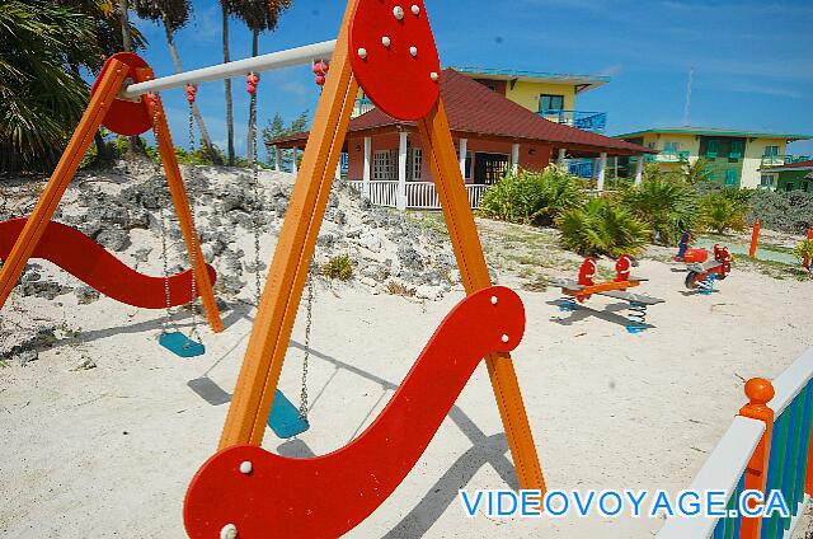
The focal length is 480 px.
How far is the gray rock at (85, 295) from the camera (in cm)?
518.8
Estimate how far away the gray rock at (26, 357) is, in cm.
393.0
